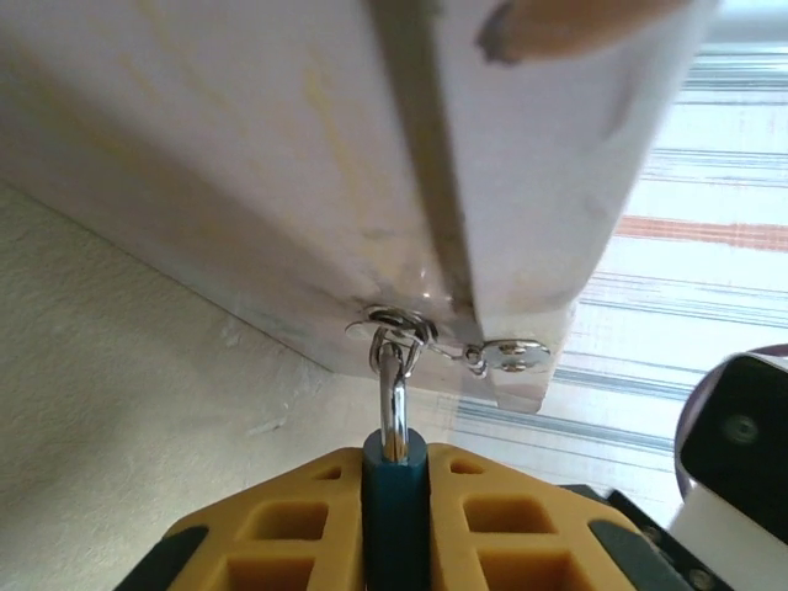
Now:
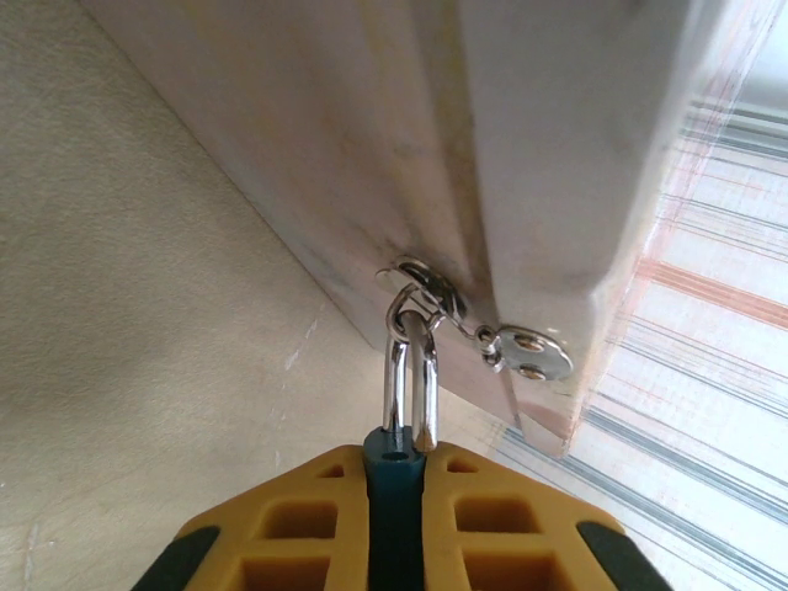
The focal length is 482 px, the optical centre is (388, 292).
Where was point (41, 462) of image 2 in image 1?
out of view
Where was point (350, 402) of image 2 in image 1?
hidden
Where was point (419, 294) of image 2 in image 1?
moved
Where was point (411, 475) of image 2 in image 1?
on the gripper
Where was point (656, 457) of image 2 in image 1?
[592, 386]
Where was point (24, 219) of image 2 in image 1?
out of view
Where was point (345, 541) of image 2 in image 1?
on the gripper
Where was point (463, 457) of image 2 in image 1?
on the gripper
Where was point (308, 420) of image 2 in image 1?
hidden
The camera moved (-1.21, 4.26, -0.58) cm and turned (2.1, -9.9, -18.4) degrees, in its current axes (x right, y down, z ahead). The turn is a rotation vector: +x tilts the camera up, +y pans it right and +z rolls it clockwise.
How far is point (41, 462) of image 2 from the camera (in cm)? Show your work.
Same point in image 1: out of view, so can't triangulate
Estimated depth ≈ 9.8 cm
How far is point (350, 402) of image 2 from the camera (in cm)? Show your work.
Same point in image 1: hidden, so can't triangulate
Estimated depth ≈ 20.7 cm
